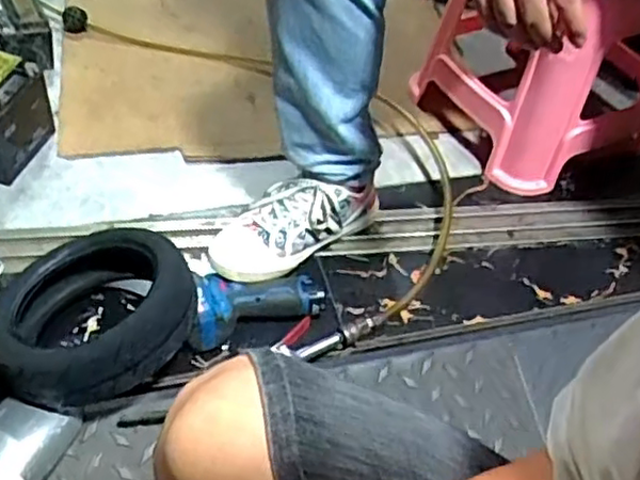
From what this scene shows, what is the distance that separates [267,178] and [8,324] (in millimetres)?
445

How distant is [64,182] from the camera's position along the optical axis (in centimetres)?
101.8

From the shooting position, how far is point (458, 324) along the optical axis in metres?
0.94

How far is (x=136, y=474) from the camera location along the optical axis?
2.592 feet

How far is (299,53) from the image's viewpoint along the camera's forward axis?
81.1 centimetres

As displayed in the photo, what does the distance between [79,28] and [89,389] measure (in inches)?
30.60

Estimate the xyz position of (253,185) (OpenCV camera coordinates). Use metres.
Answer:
(-0.100, -0.082, 1.066)

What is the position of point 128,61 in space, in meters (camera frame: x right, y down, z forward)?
(-0.324, -0.303, 1.201)

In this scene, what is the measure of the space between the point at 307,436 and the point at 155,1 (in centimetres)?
114.8

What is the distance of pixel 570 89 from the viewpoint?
1062mm

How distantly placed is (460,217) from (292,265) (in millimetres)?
295

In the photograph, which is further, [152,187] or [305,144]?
[152,187]

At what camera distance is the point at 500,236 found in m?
1.05

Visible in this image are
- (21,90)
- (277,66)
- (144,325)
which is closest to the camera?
(144,325)

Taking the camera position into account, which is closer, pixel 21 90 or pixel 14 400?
pixel 14 400

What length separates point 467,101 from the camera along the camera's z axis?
3.759 feet

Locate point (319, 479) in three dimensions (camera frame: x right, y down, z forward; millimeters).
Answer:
(0, 132, 393)

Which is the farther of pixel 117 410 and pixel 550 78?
pixel 550 78

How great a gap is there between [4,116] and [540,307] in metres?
0.79

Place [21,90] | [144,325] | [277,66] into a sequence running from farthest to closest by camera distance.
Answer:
[21,90] > [277,66] > [144,325]

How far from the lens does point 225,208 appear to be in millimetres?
1035

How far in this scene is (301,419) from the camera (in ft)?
1.32

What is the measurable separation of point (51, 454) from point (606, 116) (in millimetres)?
905
